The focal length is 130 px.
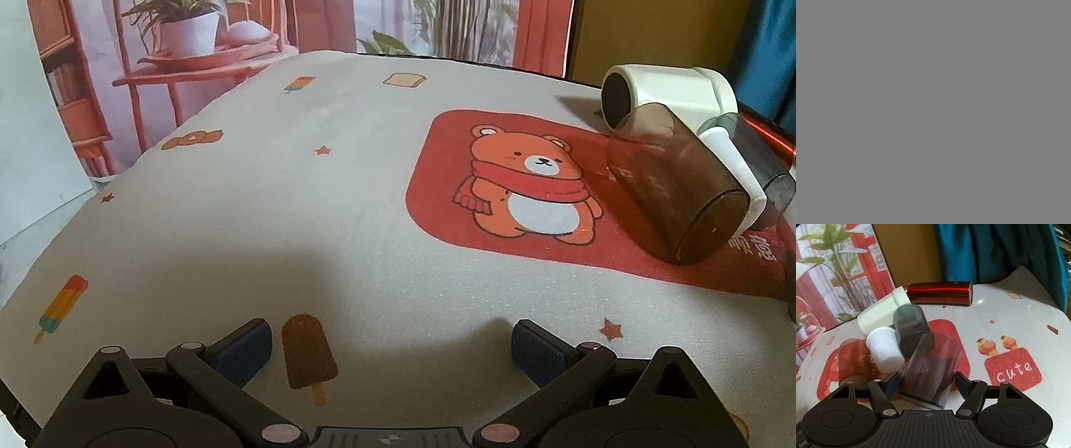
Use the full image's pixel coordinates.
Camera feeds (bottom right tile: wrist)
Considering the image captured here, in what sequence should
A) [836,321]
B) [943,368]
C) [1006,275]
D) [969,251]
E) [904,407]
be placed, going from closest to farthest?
[943,368] → [904,407] → [969,251] → [1006,275] → [836,321]

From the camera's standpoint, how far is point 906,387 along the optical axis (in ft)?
0.370

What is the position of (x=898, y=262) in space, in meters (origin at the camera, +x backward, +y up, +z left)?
(-0.442, 0.335, 0.126)

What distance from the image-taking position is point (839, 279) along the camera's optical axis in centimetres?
43.8

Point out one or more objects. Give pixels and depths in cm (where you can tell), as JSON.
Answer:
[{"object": "grey see-through cup", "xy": [911, 326]}, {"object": "brown see-through cup", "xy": [932, 367]}, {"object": "teal curtain", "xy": [1002, 249], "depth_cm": 26.4}, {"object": "cream cup", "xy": [878, 313], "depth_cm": 25.7}, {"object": "small white cup", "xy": [885, 349], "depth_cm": 19.6}, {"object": "shiny red cylinder", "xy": [940, 294], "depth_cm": 30.3}]

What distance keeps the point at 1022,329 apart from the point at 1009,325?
3.1cm

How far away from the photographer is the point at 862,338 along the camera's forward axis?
315 mm

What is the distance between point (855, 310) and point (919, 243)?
458mm

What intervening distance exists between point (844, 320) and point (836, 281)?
0.766 feet

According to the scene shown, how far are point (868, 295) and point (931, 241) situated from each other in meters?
0.397

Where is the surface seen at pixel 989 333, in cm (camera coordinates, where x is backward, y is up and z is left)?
(-23.1, 2.1, -11.6)

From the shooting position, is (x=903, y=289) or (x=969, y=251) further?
(x=969, y=251)

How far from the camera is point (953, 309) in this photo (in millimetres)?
307

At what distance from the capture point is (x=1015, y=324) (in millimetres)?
230

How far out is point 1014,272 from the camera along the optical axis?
1.069 feet

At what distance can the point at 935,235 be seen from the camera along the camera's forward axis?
263mm

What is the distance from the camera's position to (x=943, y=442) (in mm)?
39

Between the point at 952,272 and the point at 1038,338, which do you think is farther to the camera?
the point at 952,272
